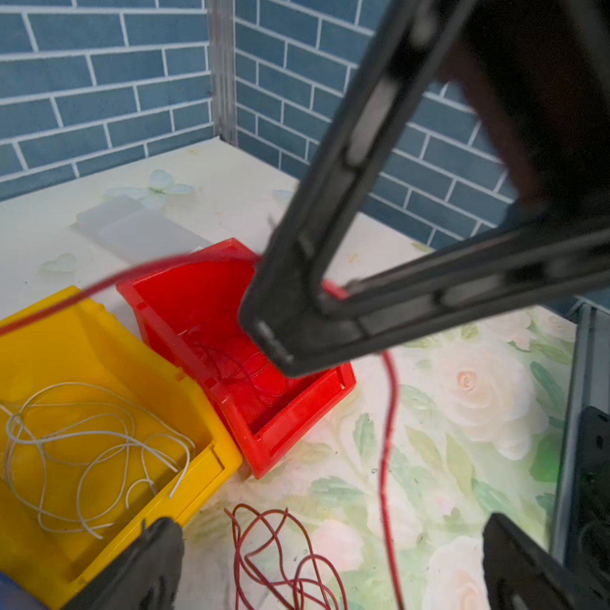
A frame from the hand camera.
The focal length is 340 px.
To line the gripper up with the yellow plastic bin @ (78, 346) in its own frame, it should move 207 mm to the left and 53 mm down.
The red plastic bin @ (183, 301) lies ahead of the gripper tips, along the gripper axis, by 238 mm.
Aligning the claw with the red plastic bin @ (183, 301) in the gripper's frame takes 139 mm to the left and 39 mm down.
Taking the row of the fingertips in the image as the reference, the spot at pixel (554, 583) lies below it.
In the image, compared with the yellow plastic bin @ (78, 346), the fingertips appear lower.
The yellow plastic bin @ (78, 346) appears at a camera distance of 282 mm.
